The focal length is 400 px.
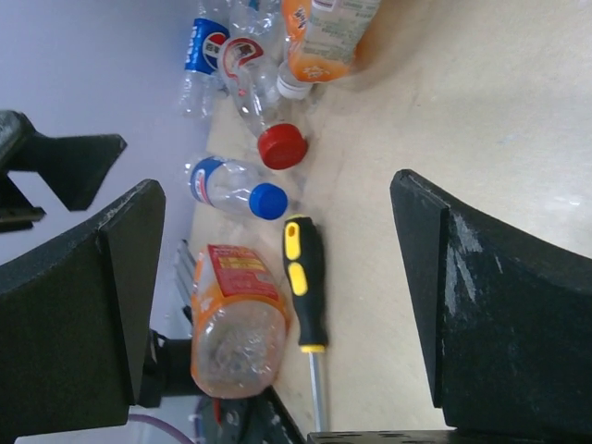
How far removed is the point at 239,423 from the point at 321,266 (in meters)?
0.187

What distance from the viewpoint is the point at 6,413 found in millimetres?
64

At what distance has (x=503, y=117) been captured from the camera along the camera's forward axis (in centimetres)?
23.9

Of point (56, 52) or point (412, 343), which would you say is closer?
point (412, 343)

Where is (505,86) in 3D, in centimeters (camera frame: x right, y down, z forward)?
(12.3, -8.0, 24.4)

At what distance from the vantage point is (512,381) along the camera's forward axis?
0.077 metres

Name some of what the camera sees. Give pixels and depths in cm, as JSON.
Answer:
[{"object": "black-and-yellow screwdriver", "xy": [303, 282], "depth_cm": 33.5}]

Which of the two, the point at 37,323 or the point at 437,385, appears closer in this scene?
the point at 37,323

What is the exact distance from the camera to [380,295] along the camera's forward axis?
0.289 m

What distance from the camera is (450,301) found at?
3.89 inches

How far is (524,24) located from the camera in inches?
9.66

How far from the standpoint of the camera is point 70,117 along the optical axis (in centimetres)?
60.6

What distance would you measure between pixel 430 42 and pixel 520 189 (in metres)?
0.153

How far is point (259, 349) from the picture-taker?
36.2 cm

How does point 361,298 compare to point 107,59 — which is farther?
point 107,59

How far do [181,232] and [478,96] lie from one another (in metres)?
0.523

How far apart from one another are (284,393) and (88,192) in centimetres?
24.2

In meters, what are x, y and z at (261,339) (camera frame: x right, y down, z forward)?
(-0.032, 0.107, 0.362)
